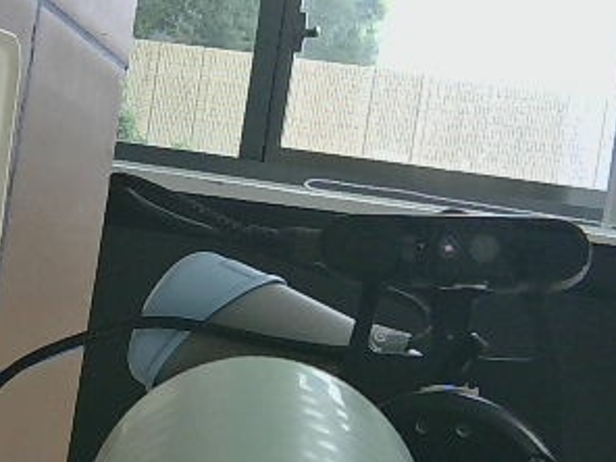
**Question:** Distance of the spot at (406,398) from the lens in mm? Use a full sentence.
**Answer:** Looking through the camera, the spot at (406,398) is about 305 mm away.

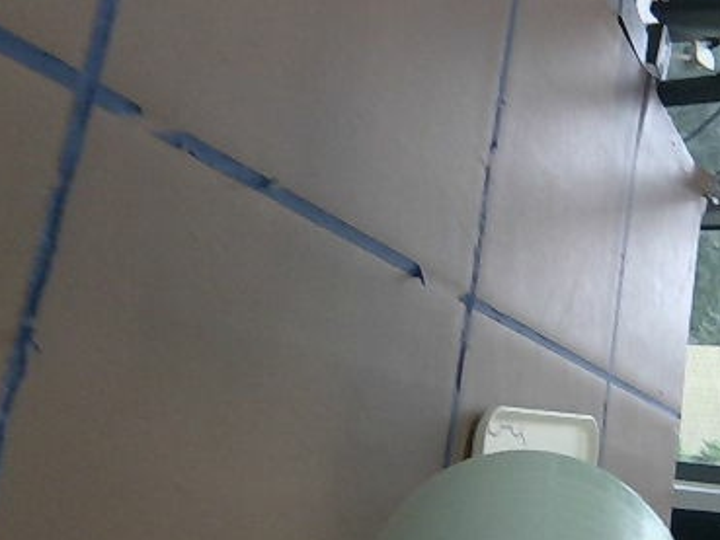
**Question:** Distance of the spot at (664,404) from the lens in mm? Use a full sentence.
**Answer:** Looking through the camera, the spot at (664,404) is about 1277 mm away.

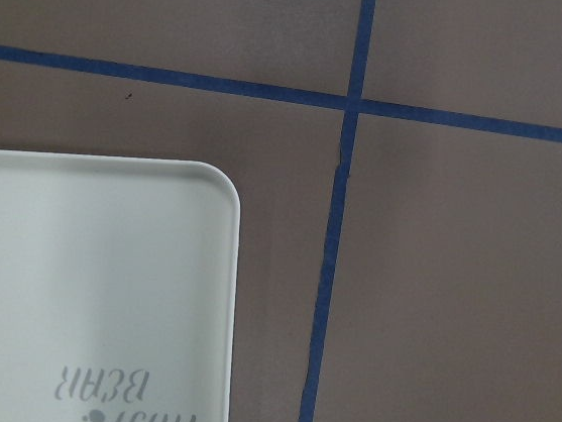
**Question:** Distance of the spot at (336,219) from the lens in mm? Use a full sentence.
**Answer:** Looking through the camera, the spot at (336,219) is about 337 mm away.

